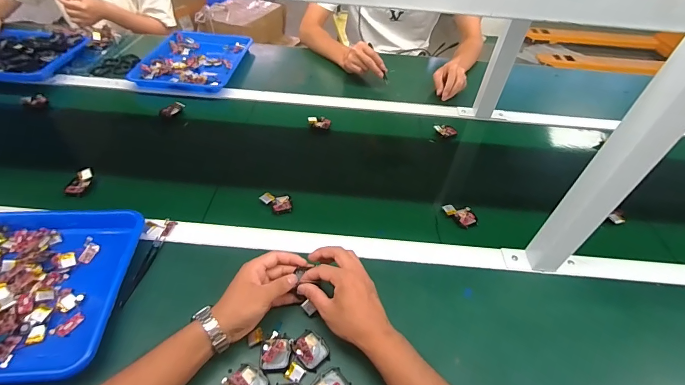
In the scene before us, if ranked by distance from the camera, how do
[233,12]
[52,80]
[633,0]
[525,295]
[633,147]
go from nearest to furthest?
[633,0] < [633,147] < [525,295] < [52,80] < [233,12]

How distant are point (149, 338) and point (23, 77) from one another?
754 millimetres

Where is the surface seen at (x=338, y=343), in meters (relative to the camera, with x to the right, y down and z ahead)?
(-0.005, 0.199, 0.457)

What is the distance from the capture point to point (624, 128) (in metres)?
0.392

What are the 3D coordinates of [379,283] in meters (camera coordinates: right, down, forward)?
(0.055, 0.136, 0.519)

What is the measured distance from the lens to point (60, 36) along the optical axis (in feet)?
3.007

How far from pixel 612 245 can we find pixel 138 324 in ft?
2.541

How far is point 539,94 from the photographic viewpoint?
3.505ft

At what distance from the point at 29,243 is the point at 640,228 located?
983 millimetres

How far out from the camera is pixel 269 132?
2.678 feet

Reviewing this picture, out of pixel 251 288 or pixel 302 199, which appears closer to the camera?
pixel 251 288

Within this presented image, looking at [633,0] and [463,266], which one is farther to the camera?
[463,266]

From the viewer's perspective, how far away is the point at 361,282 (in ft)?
1.426

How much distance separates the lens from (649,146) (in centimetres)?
37.7

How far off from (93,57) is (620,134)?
1.152 metres

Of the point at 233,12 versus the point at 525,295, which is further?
the point at 233,12

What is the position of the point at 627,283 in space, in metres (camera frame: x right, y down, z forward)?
(0.449, 0.143, 0.547)

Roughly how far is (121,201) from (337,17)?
80.0cm

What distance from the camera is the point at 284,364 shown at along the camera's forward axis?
0.437m

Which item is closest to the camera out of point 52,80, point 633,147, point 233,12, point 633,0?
point 633,0

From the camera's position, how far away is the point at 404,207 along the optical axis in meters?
0.602

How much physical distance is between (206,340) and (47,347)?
20.8cm

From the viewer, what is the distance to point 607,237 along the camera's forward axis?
62.2 cm
